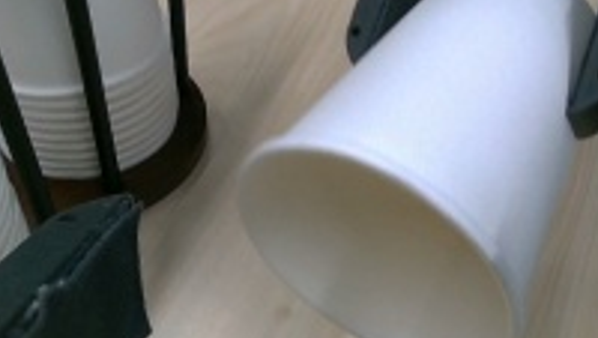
Q: What's the z-distance of the surface at (130, 37) from the camera?
(A) 23.3 centimeters (B) 7.0 centimeters (C) 12.8 centimeters
A: A
Q: The surface at (357, 91) to the surface at (494, 261), how far?
(A) 4.5 centimeters (B) 2.4 centimeters
A: A
Q: If I'm looking through this camera, how far away is the surface at (494, 261)?
(A) 6.4 centimeters (B) 21.1 centimeters (C) 3.5 centimeters (D) 11.6 centimeters
A: D
Q: distance camera the surface at (192, 22)
(A) 63.8 centimeters (B) 20.6 centimeters (C) 36.2 centimeters (D) 11.7 centimeters
A: C
Q: Give the depth of the surface at (357, 91) relative to the camera.
(A) 7.5 centimeters (B) 13.5 centimeters
A: B
